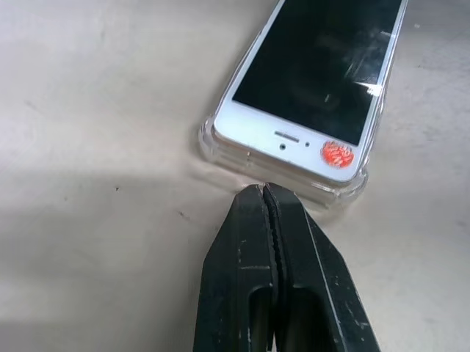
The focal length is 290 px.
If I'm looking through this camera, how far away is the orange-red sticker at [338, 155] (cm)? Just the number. 10.5
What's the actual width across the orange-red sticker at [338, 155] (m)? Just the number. 0.012
